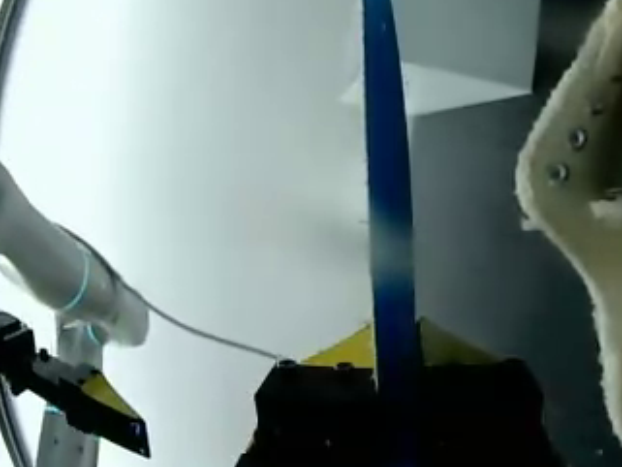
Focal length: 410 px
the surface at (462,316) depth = 42.6 centimeters
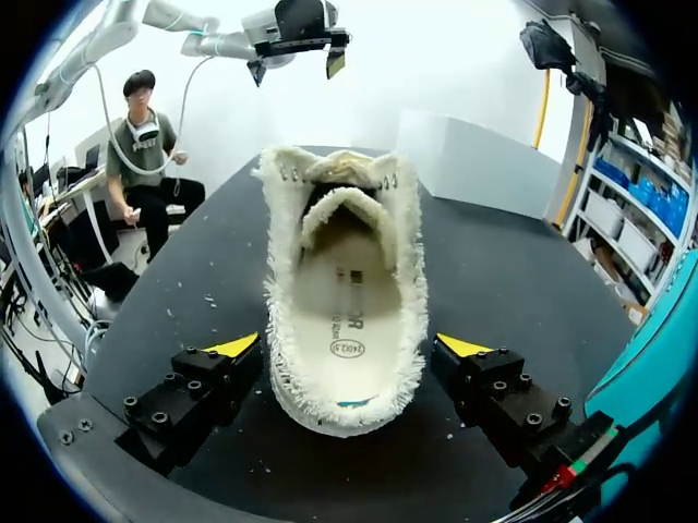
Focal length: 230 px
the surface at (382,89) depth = 119.2 centimeters
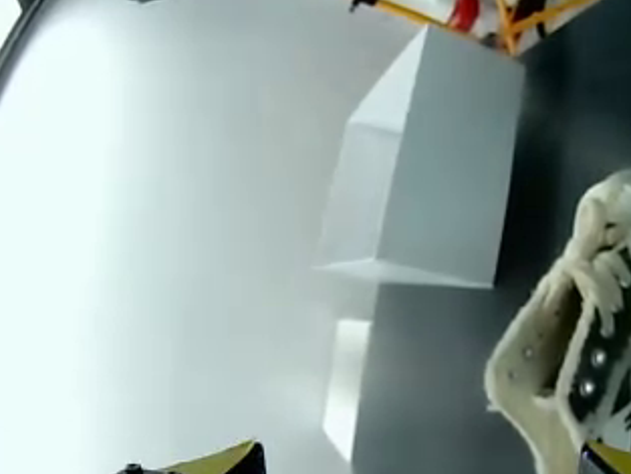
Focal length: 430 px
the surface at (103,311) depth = 152.5 centimeters
